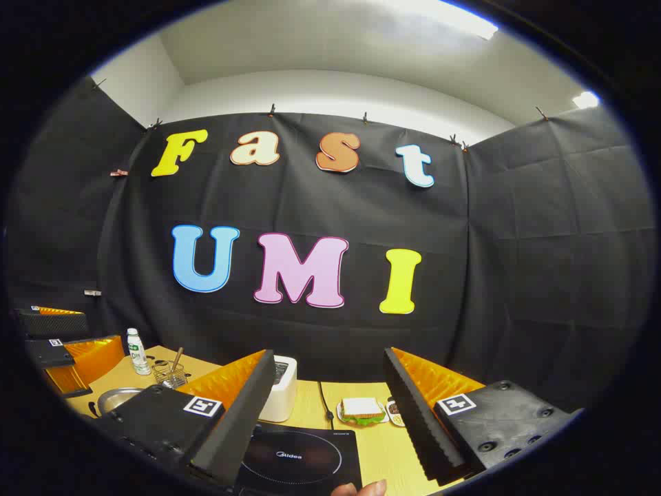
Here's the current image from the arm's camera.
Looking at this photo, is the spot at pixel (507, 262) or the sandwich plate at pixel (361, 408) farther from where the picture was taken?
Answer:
The spot at pixel (507, 262).
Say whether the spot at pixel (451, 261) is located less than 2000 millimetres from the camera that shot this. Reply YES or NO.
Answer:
YES.
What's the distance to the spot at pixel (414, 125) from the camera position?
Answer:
1194 millimetres.
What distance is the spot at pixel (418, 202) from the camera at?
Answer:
1032 millimetres.
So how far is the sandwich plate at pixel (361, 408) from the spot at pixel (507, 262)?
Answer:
930 millimetres.
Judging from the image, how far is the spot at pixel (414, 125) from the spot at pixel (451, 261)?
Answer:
1007 millimetres.
